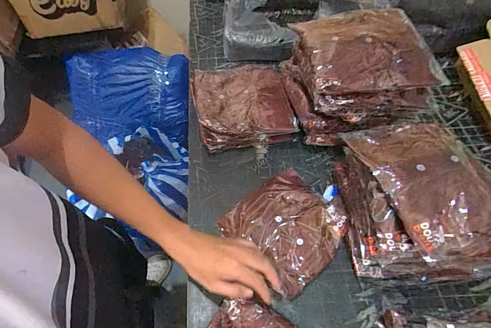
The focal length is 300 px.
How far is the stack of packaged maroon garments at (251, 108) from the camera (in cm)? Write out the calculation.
Opposite edges: (195, 112), (288, 99)
Physical size ≈ 23.1 cm
Apparent size = √((288 − 195)² + (112 − 99)²) = 94 px
Distance = focal length × physical size / apparent size = 300 × 23.1 / 94 = 73.7 cm
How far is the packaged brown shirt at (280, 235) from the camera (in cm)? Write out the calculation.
Opposite edges: (254, 190), (327, 265)
Physical size ≈ 20.7 cm
Apparent size = √((327 − 254)² + (265 − 190)²) = 105 px
Distance = focal length × physical size / apparent size = 300 × 20.7 / 105 = 59.1 cm
